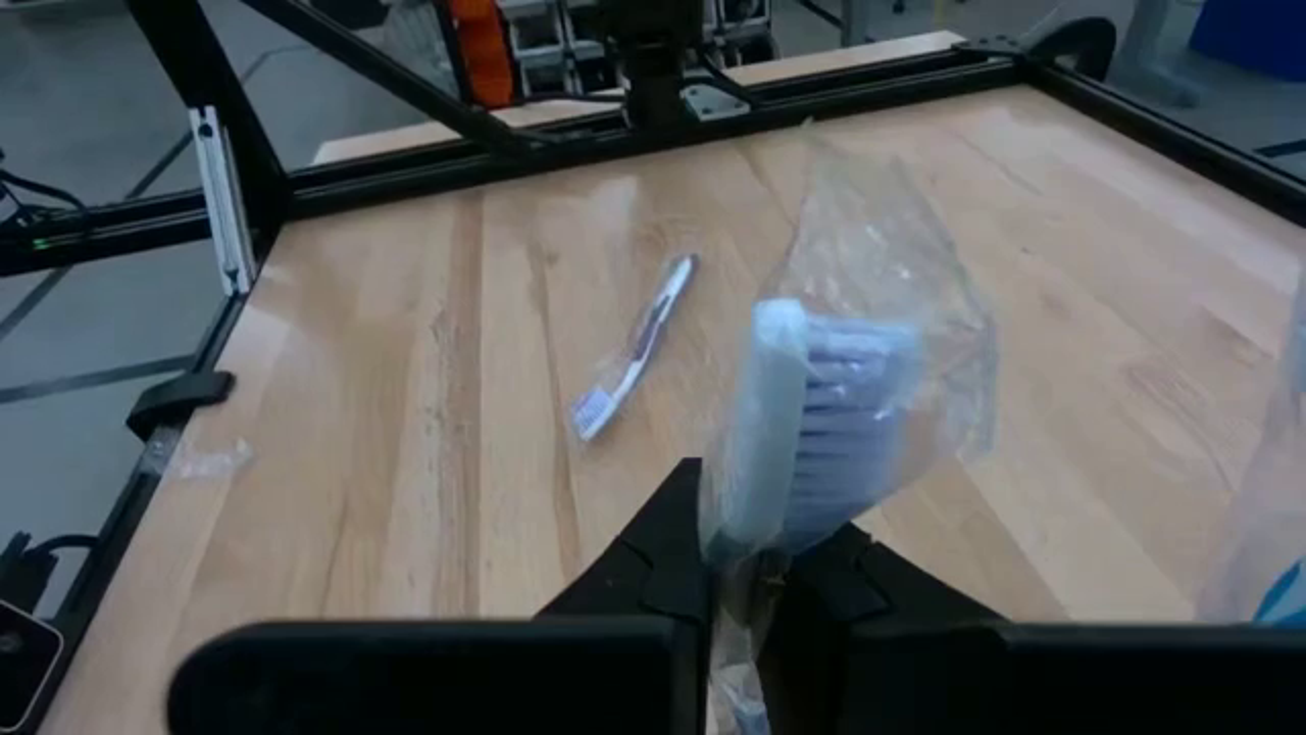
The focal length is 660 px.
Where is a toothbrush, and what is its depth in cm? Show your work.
Position in the image: (831, 368)
Edge pixels: (732, 425), (897, 462)
Apparent size = √((897 - 732)² + (462 - 425)²) = 169 px
Real size ≈ 1.9 cm
Distance = focal length × real size / apparent size = 660 × 1.9 / 169 = 7.4 cm
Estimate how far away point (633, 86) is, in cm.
59.6
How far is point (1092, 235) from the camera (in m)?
0.444
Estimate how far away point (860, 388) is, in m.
0.071
